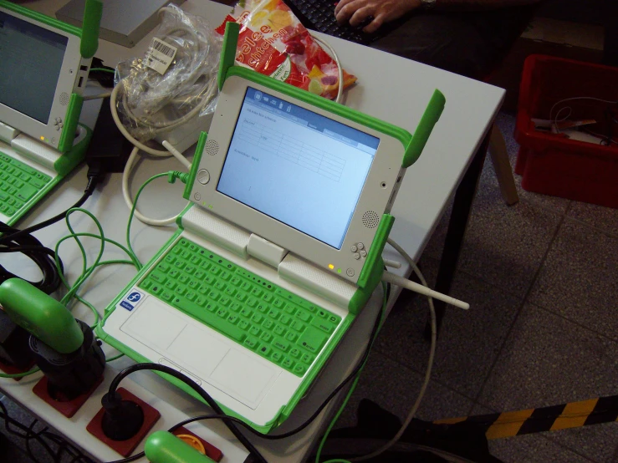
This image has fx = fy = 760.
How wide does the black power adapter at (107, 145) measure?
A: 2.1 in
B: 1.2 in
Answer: A
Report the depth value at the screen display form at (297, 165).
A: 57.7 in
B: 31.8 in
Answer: B
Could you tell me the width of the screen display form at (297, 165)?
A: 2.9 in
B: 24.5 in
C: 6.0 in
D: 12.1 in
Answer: C
